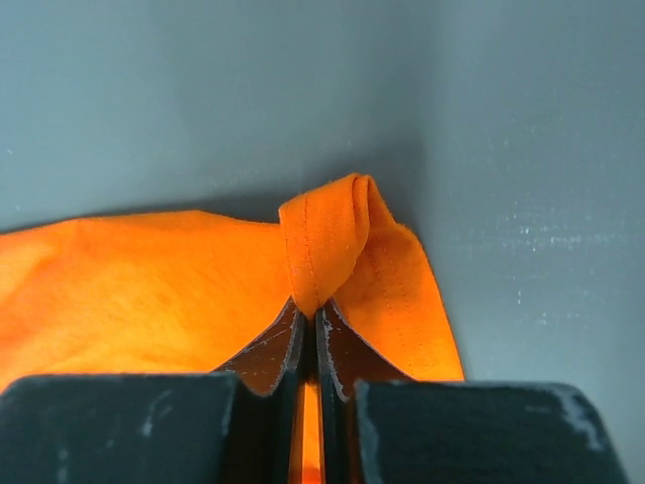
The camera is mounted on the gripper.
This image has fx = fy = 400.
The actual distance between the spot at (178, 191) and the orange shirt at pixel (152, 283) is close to 4.0 centimeters.
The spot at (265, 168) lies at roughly 14.1 centimeters from the camera.
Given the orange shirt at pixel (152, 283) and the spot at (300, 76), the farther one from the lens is the orange shirt at pixel (152, 283).
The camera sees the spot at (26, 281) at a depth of 17.7 centimeters.
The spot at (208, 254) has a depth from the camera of 15.5 centimeters.
